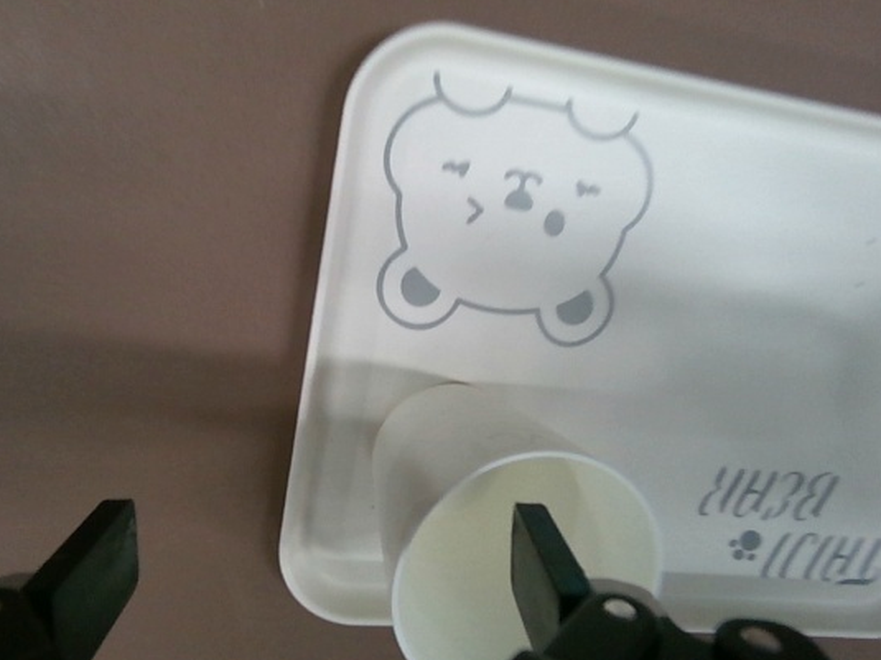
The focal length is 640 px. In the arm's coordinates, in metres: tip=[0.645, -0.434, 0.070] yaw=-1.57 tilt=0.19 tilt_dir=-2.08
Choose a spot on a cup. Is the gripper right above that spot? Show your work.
Cup: at (460, 458)
Where the gripper would land: (304, 435)
Gap right in the picture ≈ 0.039 m
Gap up in the picture ≈ 0.015 m (measured parallel to the ground, though from here the point appears below the landing spot)
Picture right, in the arm's axes = (cos(yaw), sin(yaw)) = (cos(-1.57), sin(-1.57)) = (0.001, -1.000)
Picture up, in the arm's axes = (-sin(yaw), cos(yaw)) = (1.000, 0.001)
Move = gap right * picture right + gap up * picture up = 0.039 * (0.001, -1.000) + 0.015 * (1.000, 0.001) = (0.015, -0.039) m
Goal = tip + move = (0.645, -0.434) + (0.015, -0.039) = (0.660, -0.473) m
Distance to move = sqrt(0.015^2 + (-0.039)^2) = 0.042 m
Lined up (within 0.02 m)? 0.042 >= 0.02, so no
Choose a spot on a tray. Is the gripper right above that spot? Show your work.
Tray: at (624, 247)
Where the gripper would land: (304, 435)
Gap right in the picture ≈ 0.124 m
Gap up in the picture ≈ 0.064 m
Picture right, in the arm's axes = (cos(yaw), sin(yaw)) = (cos(-1.57), sin(-1.57)) = (0.001, -1.000)
Picture up, in the arm's axes = (-sin(yaw), cos(yaw)) = (1.000, 0.001)
Move = gap right * picture right + gap up * picture up = 0.124 * (0.001, -1.000) + 0.064 * (1.000, 0.001) = (0.064, -0.124) m
Goal = tip + move = (0.645, -0.434) + (0.064, -0.124) = (0.709, -0.558) m
Distance to move = sqrt(0.064^2 + (-0.124)^2) = 0.140 m
Lined up (within 0.02 m)? 0.140 >= 0.02, so no
